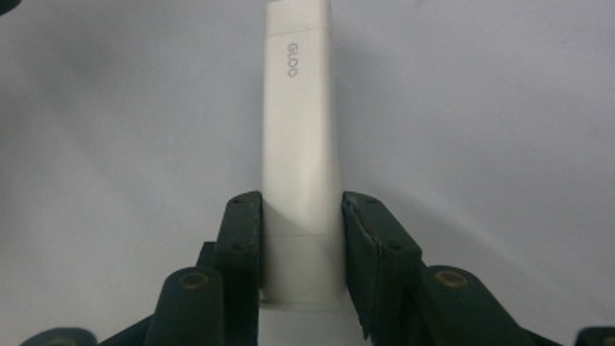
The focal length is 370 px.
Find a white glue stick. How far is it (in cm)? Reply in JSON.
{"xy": [298, 160], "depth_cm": 8.8}
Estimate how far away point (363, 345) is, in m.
0.116
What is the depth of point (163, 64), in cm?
15.8
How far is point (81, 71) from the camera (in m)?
0.171
